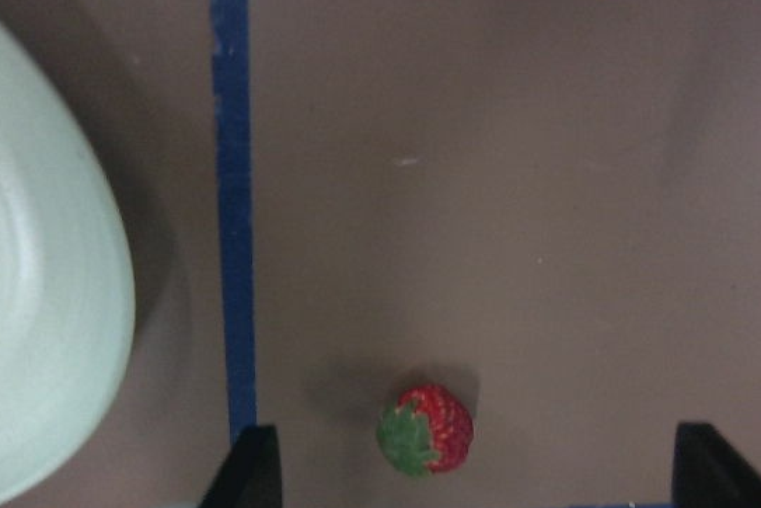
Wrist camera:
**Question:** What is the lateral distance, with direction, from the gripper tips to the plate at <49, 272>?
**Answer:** For the plate at <49, 272>: 12.2 centimeters to the left.

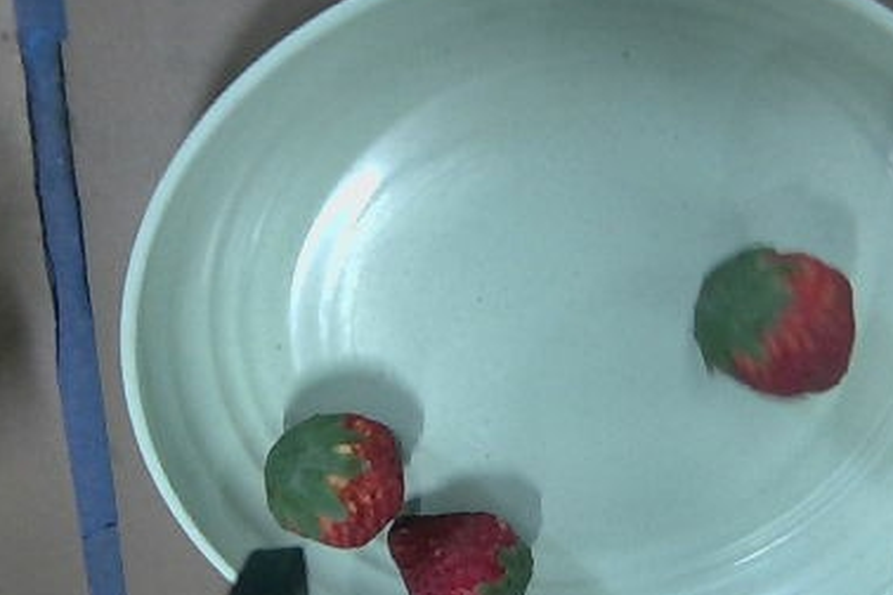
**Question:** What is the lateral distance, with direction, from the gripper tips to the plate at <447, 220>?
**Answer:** For the plate at <447, 220>: 3.0 centimeters to the left.

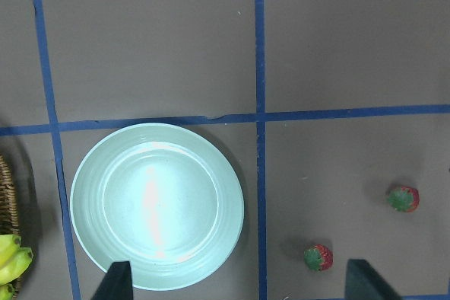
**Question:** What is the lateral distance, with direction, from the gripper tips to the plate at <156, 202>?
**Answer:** For the plate at <156, 202>: 8.4 centimeters to the left.

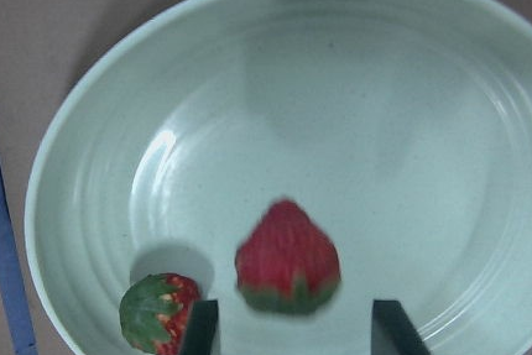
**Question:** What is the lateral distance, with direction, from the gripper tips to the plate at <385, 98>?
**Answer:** For the plate at <385, 98>: 3.0 centimeters to the right.

